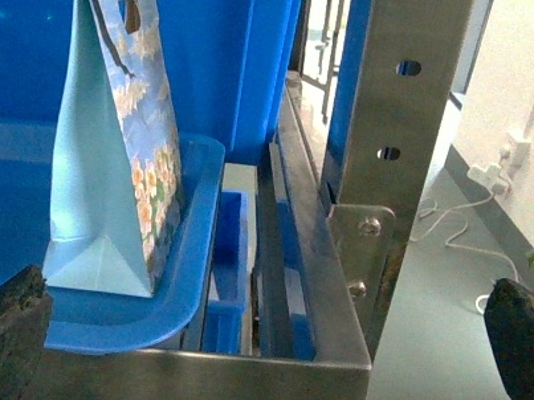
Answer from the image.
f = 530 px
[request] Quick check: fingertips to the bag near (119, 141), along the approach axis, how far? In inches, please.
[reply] About 5.3in along the axis.
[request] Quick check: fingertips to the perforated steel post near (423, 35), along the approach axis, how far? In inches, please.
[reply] About 7.2in along the axis.
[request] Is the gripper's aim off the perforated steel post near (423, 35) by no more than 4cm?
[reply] no
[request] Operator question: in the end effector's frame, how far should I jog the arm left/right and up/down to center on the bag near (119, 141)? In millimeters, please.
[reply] Go 55mm to the left and 38mm down.
